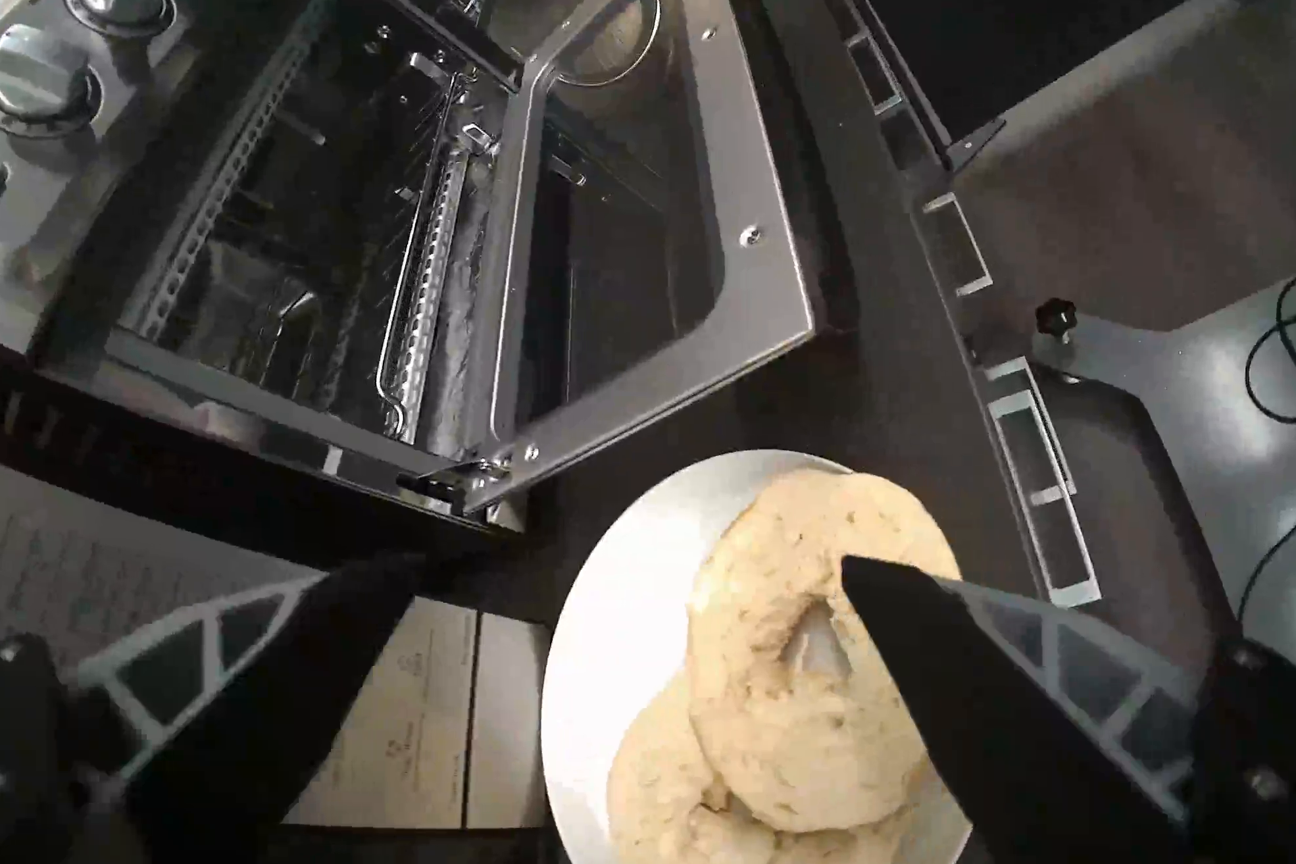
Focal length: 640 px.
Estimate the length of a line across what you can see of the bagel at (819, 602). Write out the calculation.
Physical span ~ 10.9 cm
Edge pixels: (780, 829), (842, 474)
Span in pixels = sqrt((842 - 780)**2 + (829 - 474)**2) = 360 px
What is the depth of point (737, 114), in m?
0.256
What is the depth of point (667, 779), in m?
0.217
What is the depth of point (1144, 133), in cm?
101.8
